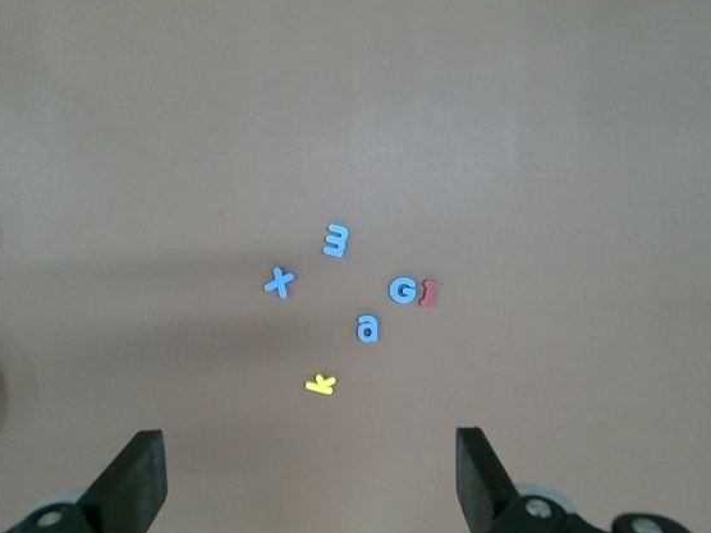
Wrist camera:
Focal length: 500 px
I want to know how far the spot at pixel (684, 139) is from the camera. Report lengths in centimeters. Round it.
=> Approx. 59cm.
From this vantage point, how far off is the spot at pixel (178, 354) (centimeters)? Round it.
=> Approx. 60cm.
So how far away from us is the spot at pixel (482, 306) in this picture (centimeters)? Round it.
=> Approx. 61cm.
